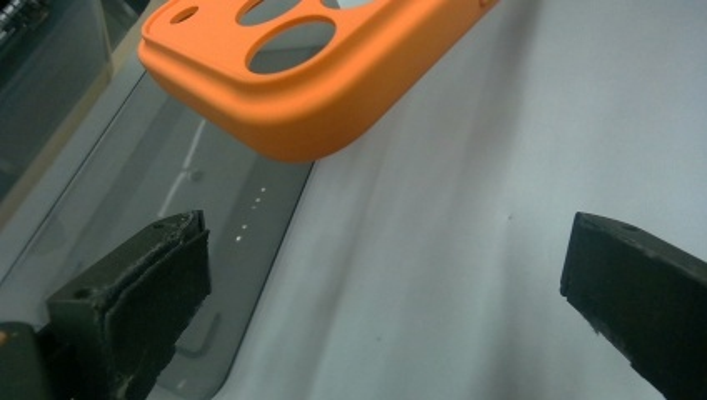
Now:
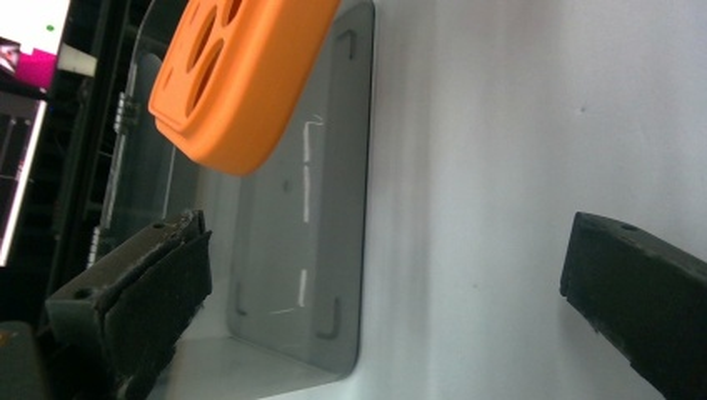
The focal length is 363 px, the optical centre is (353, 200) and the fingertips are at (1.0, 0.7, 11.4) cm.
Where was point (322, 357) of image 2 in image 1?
[179, 380]
